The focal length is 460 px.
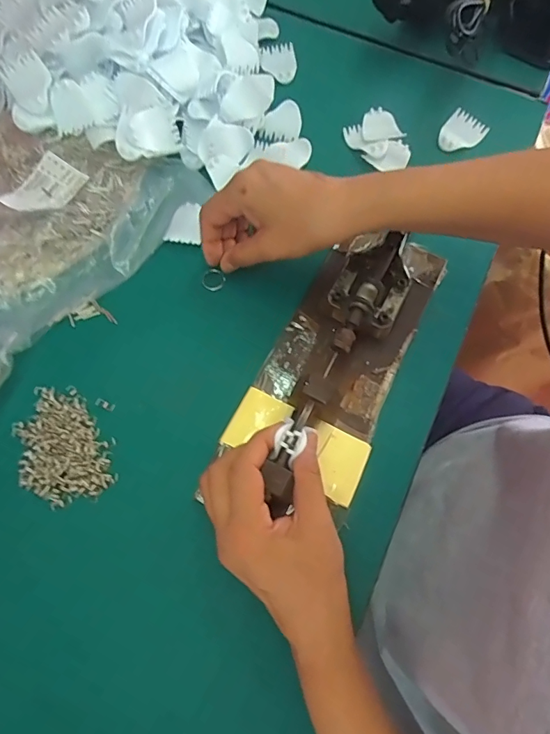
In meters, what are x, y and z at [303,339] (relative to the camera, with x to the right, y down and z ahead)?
(0.024, -0.023, 0.385)

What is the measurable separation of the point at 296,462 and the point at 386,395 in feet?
0.352

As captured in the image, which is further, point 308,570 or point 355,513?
point 355,513

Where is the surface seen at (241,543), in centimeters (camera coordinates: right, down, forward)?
(-2.0, 10.5, 27.2)

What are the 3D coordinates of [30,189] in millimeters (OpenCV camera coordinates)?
(-223, -162, 421)

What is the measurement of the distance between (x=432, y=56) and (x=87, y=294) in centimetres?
44.3

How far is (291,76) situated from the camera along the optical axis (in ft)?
1.572

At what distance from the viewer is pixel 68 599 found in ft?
1.331

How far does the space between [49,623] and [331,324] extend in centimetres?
35.0

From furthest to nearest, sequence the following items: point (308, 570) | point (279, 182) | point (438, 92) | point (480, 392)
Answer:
point (480, 392) → point (438, 92) → point (279, 182) → point (308, 570)

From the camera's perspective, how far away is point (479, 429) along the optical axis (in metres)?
0.480

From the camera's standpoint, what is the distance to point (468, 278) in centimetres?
42.0

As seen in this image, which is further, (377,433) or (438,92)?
(438,92)

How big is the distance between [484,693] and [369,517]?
0.469ft

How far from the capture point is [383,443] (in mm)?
362

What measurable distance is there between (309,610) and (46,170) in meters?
0.428

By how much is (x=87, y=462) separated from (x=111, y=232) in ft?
0.668

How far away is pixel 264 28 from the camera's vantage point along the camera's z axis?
1.639 ft

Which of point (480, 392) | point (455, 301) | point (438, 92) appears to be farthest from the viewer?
point (480, 392)

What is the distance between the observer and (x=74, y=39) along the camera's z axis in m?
0.416

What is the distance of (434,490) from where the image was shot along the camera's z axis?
43.3cm

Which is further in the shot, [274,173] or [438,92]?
[438,92]

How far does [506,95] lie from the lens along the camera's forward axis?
1.594 ft
